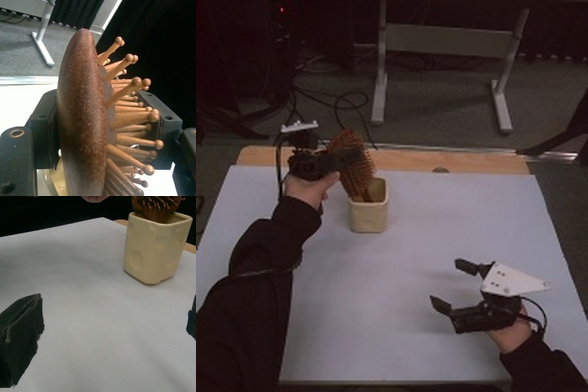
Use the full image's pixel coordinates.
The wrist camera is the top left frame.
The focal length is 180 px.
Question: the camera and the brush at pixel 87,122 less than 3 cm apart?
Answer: No

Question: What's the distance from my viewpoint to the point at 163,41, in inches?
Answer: Somewhere near 49.6 in.

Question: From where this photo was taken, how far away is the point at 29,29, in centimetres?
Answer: The point at 29,29 sits about 175.4 cm away.

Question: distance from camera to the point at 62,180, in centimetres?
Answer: Its depth is about 14.8 cm.

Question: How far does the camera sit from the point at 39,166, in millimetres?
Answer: It's 81 mm away.

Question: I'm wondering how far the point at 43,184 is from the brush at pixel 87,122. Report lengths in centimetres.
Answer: approx 10.5 cm

